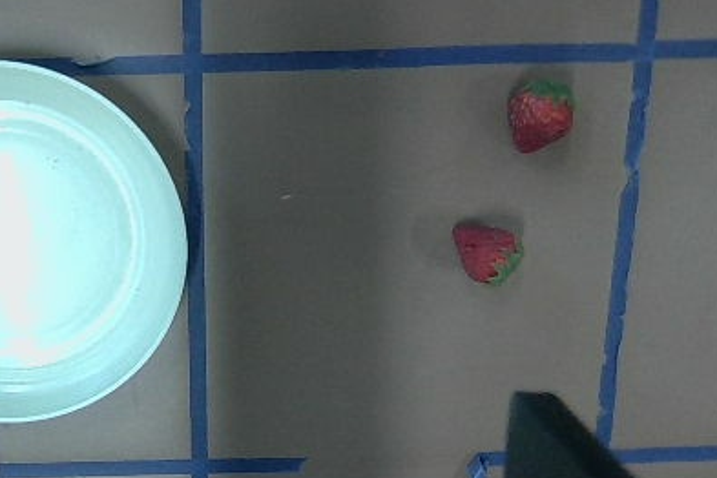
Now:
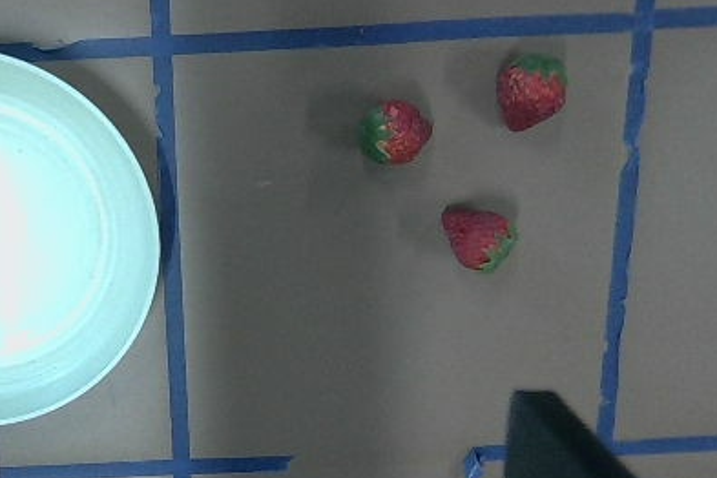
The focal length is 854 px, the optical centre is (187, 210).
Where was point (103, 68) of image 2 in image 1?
[137, 84]
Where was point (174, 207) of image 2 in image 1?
[200, 218]
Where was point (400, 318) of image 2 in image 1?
[411, 327]
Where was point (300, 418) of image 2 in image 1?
[313, 421]
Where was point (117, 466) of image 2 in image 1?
[138, 464]
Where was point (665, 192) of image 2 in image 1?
[663, 213]
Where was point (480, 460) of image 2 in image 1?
[484, 465]
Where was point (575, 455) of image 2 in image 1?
on the gripper
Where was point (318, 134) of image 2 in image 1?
[338, 150]
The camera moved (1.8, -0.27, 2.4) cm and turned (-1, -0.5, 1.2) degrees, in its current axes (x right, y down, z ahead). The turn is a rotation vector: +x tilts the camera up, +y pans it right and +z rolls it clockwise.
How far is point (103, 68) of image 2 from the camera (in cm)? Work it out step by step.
In image 1: (137, 84)
Lens distortion: small
Without the rotation = (137, 84) rotated by (1, 0.5, -1.2) degrees = (142, 70)
Parallax in x = 142 - 103 = 39 px
Pixels from centre = 142 - 187 = -45 px
Depth = (focal length * move right - pixels from centre * move ahead) / parallax = (854 * 1.8 - (-45) * 2.4) / 39 = (1537.2 - (-108)) / 39 = 1645.2 / 39 = 42.2 cm
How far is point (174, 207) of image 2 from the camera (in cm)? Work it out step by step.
In image 1: (200, 218)
Lens distortion: small
Without the rotation = (200, 218) rotated by (1, 0.5, -1.2) degrees = (207, 203)
Parallax in x = 207 - 174 = 33 px
Pixels from centre = 207 - 187 = 20 px
Depth = (focal length * move right - pixels from centre * move ahead) / parallax = (854 * 1.8 - 20 * 2.4) / 33 = (1537.2 - 48) / 33 = 1489.2 / 33 = 45.1 cm
